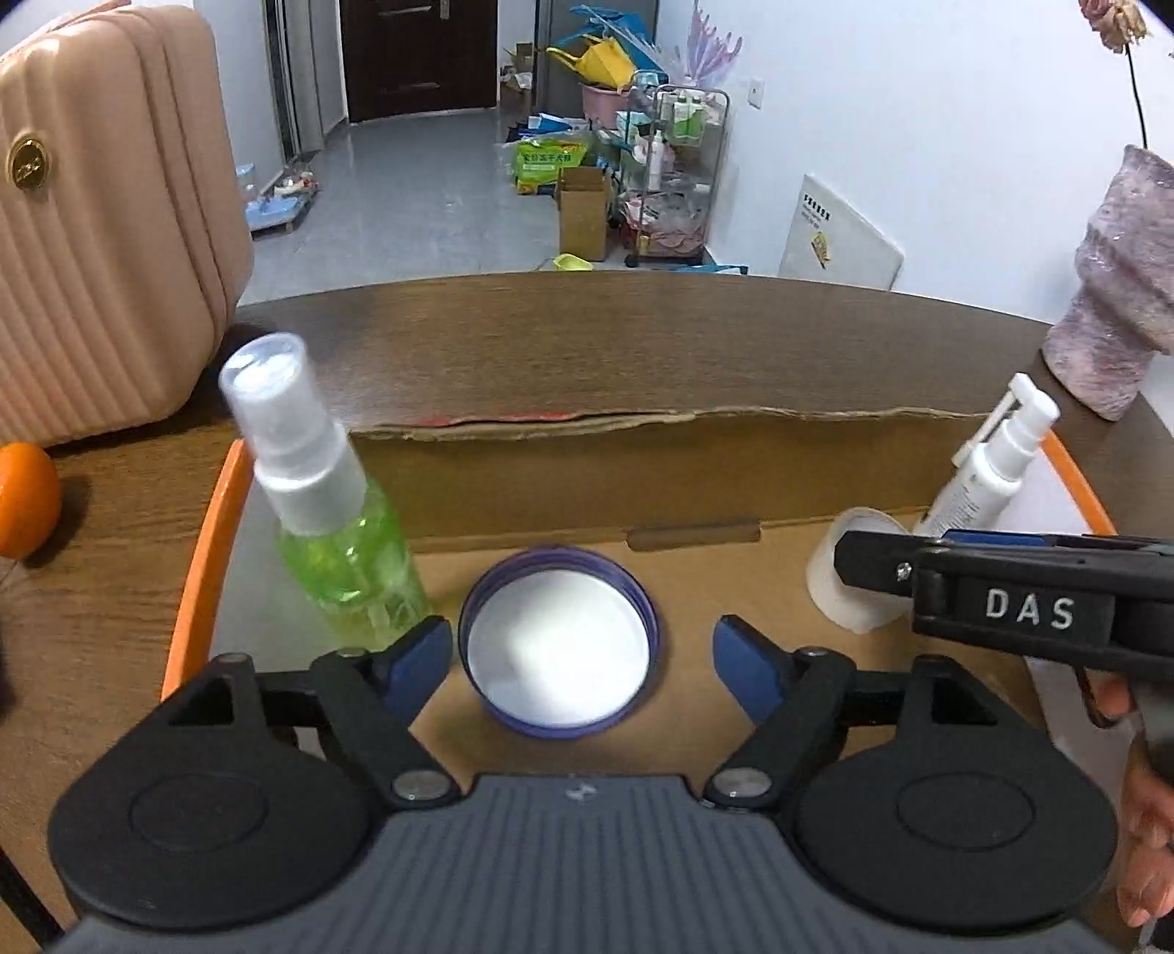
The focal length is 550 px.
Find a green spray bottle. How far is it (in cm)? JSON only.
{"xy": [338, 542], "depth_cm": 11.6}
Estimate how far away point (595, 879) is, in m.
0.04
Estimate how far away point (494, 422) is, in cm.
17.0
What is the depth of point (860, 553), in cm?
16.3
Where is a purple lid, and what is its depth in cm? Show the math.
Pixel: (560, 649)
Edges: (472, 685), (649, 597)
Apparent span = sqrt((649 - 472)^2 + (685 - 597)^2) = 198 px
Physical span ≈ 6.9 cm
Distance = focal length * physical span / apparent span = 550 * 6.9 / 198 = 19.2 cm
